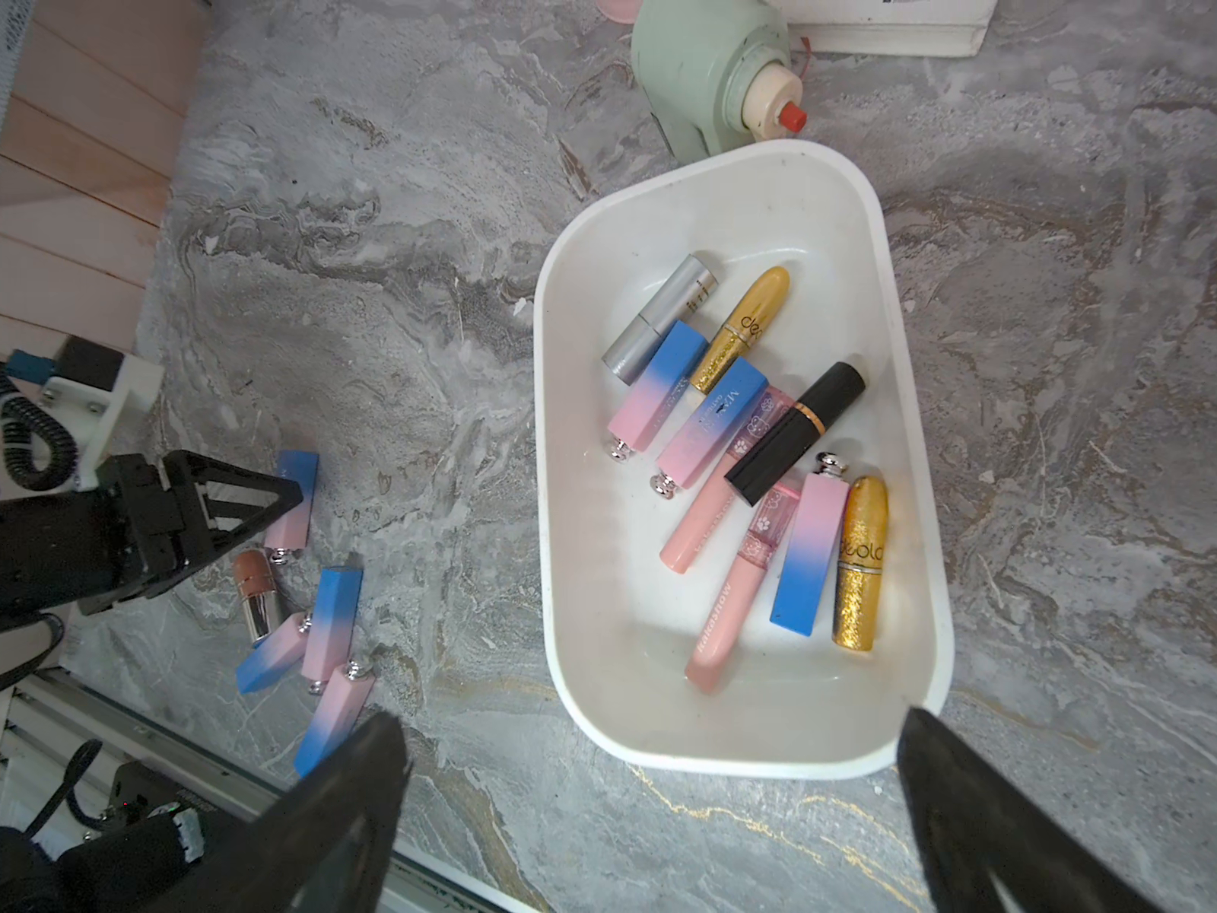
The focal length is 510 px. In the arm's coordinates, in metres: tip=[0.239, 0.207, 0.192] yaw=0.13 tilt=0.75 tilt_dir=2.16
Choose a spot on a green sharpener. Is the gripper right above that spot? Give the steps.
Green sharpener: pixel (711, 70)
Going straight down, the gripper lands at: (789, 632)
Error right in the image ~ -0.014 m
Error up in the image ~ 0.231 m
Image right, in the arm's axes = (cos(yaw), sin(yaw)) = (cos(0.13), sin(0.13)) = (0.992, 0.130)
Image up, in the arm's axes = (-sin(yaw), cos(yaw)) = (-0.130, 0.992)
Move = error right * image right + error up * image up = -0.014 * (0.992, 0.130) + 0.231 * (-0.130, 0.992) = (-0.044, 0.227) m
Goal = tip + move = (0.239, 0.207) + (-0.044, 0.227) = (0.195, 0.434) m
Distance to move = sqrt((-0.044)**2 + 0.227**2) = 0.231 m
Lined up (within 0.02 m)? 0.231 >= 0.02, so no
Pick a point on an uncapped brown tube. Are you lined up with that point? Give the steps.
Uncapped brown tube: pixel (258, 588)
Going straight down, the gripper lands at: (789, 632)
Error right in the image ~ -0.389 m
Error up in the image ~ 0.008 m
Image right, in the arm's axes = (cos(yaw), sin(yaw)) = (cos(0.13), sin(0.13)) = (0.992, 0.130)
Image up, in the arm's axes = (-sin(yaw), cos(yaw)) = (-0.130, 0.992)
Move = error right * image right + error up * image up = -0.389 * (0.992, 0.130) + 0.008 * (-0.130, 0.992) = (-0.387, -0.043) m
Goal = tip + move = (0.239, 0.207) + (-0.387, -0.043) = (-0.148, 0.164) m
Distance to move = sqrt((-0.387)**2 + (-0.043)**2) = 0.389 m
Lined up (within 0.02 m)? 0.389 >= 0.02, so no
